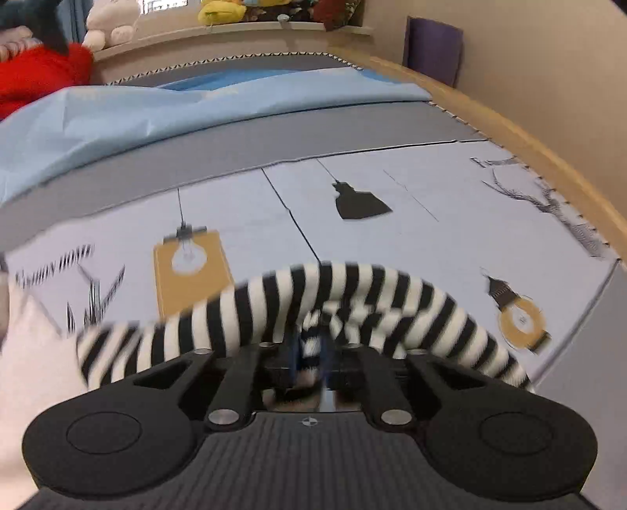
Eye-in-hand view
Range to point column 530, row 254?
about 9.2 in
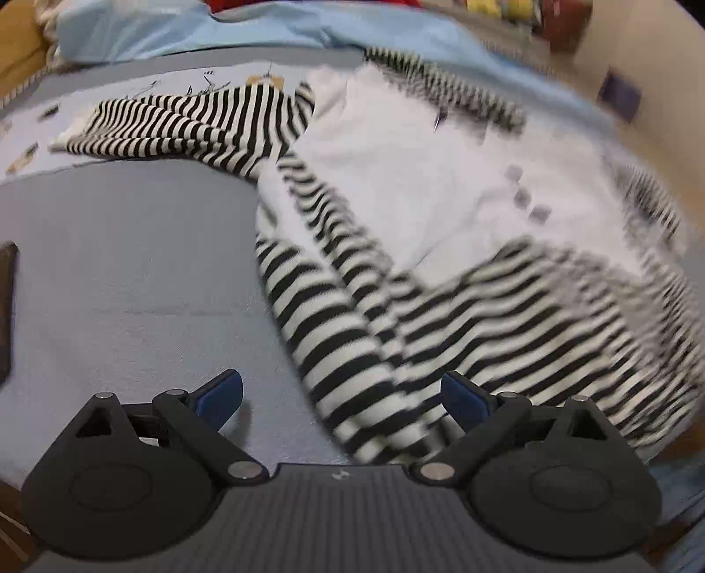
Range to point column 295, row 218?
about 9.2 in
